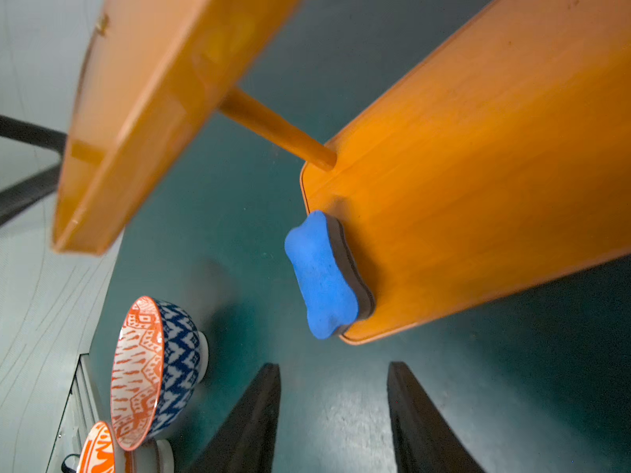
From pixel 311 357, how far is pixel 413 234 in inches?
4.28

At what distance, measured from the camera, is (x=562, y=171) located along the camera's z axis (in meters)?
0.116

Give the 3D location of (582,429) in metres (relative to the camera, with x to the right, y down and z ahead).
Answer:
(0.105, 0.071, 0.102)

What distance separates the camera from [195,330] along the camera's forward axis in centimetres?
25.4

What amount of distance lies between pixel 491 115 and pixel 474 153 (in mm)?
21

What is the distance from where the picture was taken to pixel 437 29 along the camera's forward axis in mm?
178

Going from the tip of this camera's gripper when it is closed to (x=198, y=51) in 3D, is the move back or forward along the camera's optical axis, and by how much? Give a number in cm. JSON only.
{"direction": "back", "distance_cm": 2.2}

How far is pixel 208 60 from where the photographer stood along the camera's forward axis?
7.5cm

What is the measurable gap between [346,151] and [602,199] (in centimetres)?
14.3

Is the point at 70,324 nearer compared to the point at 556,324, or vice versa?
the point at 556,324

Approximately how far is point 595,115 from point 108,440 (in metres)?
0.435

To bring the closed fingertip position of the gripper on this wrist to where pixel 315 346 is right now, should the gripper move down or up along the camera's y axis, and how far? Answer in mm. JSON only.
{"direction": "down", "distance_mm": 24}

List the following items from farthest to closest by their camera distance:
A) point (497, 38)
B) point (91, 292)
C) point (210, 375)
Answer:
point (91, 292)
point (210, 375)
point (497, 38)

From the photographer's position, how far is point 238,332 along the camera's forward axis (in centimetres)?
25.0

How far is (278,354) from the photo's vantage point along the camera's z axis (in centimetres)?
21.3

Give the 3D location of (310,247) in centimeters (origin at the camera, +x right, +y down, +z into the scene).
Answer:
(-0.2, 0.6, 17.2)

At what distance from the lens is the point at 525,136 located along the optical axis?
5.04 inches

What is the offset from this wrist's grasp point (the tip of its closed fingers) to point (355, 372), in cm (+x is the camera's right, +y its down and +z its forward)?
(1.8, 3.0, 7.3)

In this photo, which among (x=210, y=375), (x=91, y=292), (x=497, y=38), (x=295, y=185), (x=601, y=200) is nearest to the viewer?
(x=601, y=200)

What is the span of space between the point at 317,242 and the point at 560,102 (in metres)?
0.139

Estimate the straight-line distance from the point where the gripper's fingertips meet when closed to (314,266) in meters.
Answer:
0.080

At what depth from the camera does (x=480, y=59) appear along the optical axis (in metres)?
0.150

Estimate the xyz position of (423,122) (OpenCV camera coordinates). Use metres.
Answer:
(0.069, -0.067, 0.165)

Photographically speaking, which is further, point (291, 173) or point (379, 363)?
point (291, 173)

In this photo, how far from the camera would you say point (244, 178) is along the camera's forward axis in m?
0.294

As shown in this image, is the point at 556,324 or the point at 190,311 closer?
the point at 556,324

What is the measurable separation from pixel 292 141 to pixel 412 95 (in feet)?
0.282
